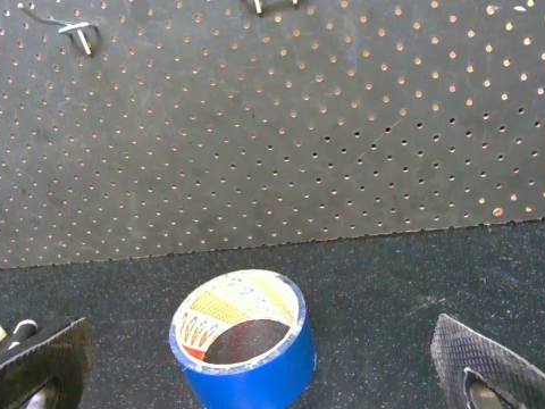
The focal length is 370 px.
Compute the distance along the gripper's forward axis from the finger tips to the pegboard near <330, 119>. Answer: 0.245 m
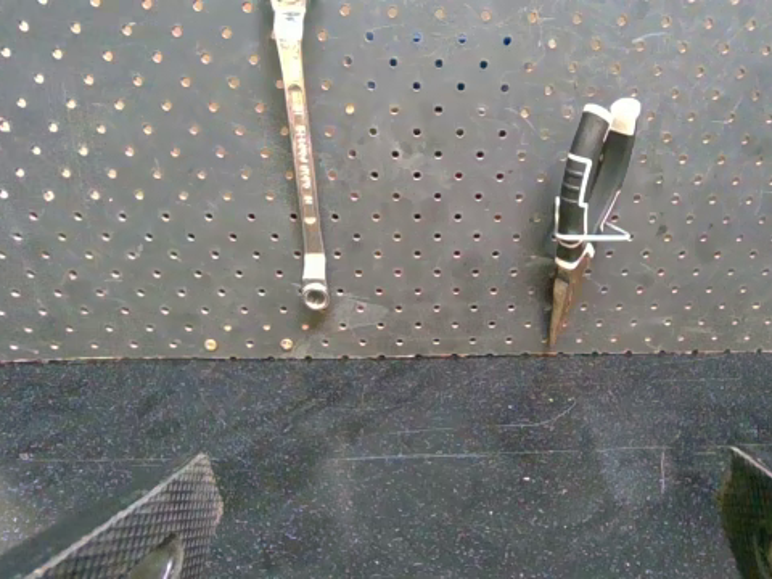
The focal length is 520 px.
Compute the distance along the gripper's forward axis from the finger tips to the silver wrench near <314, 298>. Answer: 0.233 m
